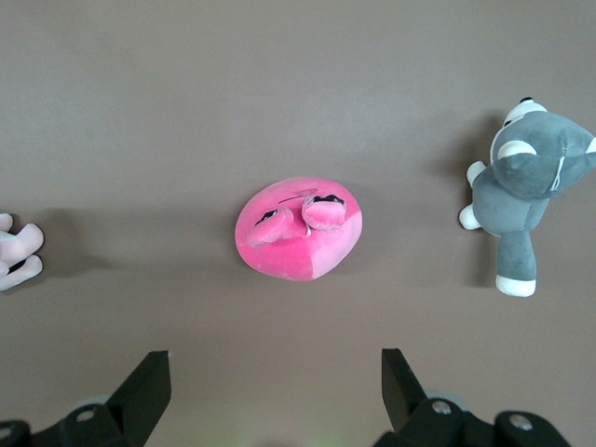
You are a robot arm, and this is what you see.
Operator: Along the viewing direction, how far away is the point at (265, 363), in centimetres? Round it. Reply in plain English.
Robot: The estimated depth of the point at (265, 363) from the camera is 65 cm.
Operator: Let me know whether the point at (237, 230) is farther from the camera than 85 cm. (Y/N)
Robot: N.
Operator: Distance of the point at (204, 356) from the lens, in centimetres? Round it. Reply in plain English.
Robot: The distance from the camera to the point at (204, 356) is 65 cm.
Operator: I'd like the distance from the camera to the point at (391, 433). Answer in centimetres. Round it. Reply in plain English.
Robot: From where the picture was taken, the point at (391, 433) is about 9 cm away.
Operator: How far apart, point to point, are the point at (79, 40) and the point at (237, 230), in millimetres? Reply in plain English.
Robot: Measured in 3D, the distance from the point at (79, 40) to the point at (237, 230) is 388 mm.
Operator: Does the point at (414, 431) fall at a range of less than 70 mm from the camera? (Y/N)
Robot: N.
